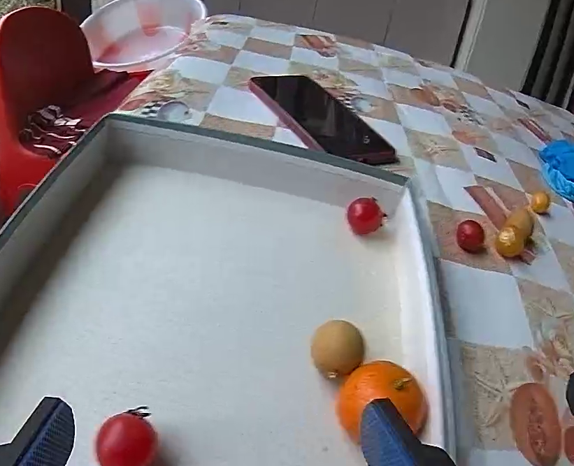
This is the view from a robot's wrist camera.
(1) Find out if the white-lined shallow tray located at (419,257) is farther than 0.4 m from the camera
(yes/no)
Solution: No.
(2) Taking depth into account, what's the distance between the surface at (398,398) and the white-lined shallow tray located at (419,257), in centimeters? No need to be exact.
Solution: 9
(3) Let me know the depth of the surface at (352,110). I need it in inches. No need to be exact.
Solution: 17
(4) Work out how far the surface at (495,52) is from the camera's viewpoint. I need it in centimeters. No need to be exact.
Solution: 140
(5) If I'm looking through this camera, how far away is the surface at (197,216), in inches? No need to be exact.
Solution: 10
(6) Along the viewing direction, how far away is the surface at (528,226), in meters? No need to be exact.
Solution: 0.30
